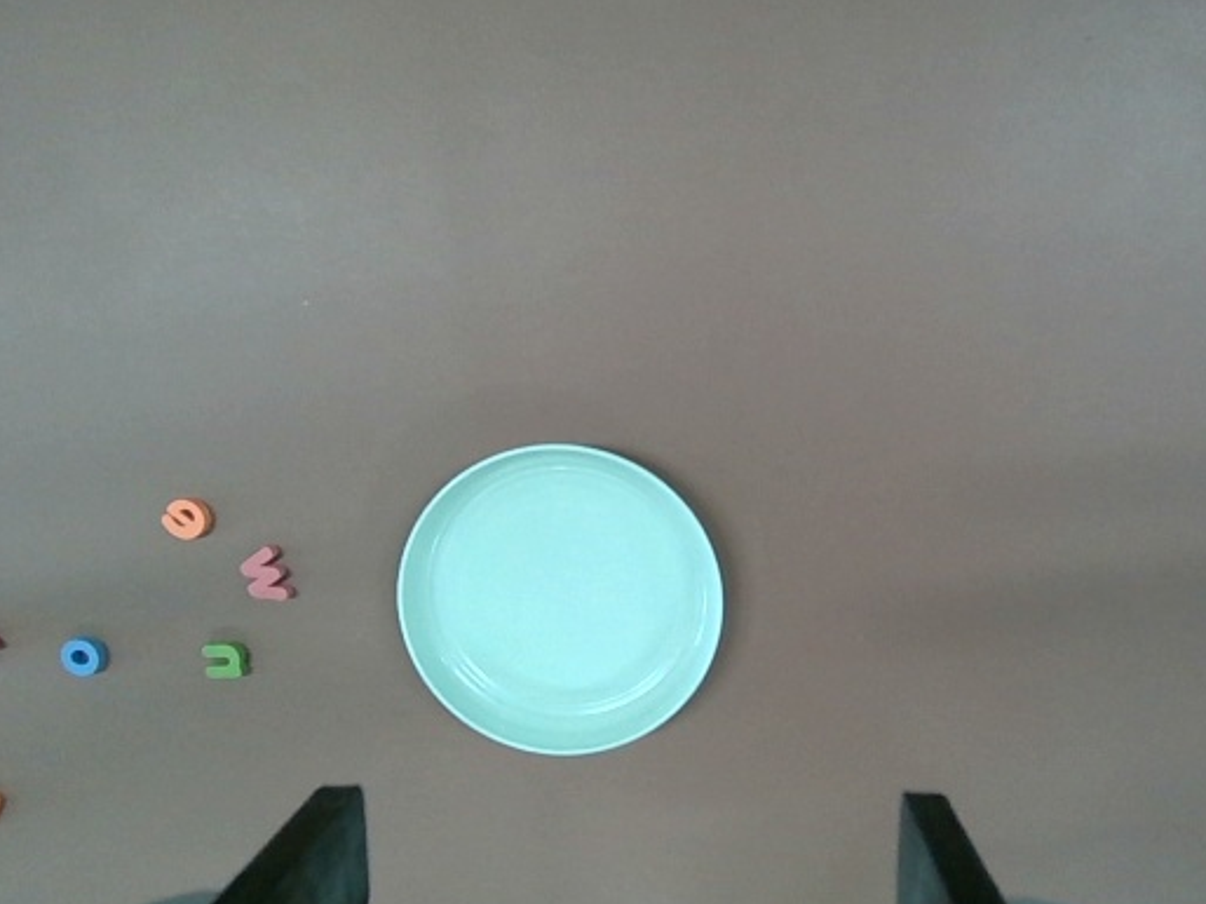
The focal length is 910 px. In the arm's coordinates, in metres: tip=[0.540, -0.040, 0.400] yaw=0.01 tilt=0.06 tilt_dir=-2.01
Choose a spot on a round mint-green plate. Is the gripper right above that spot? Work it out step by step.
Round mint-green plate: pixel (561, 606)
Spot straight below the gripper: (693, 468)
Gap right in the picture: about -0.085 m
Gap up in the picture: about -0.087 m
Picture right, in the arm's axes = (cos(yaw), sin(yaw)) = (cos(0.01), sin(0.01)) = (1.000, 0.010)
Picture up, in the arm's axes = (-sin(yaw), cos(yaw)) = (-0.010, 1.000)
Move = gap right * picture right + gap up * picture up = -0.085 * (1.000, 0.010) + (-0.087) * (-0.010, 1.000) = (-0.084, -0.088) m
Target = tip + move = (0.540, -0.040) + (-0.084, -0.088) = (0.456, -0.128) m
Length of the move = sqrt((-0.084)^2 + (-0.088)^2) = 0.122 m
Lined up (within 0.02 m)? 0.122 >= 0.02, so no
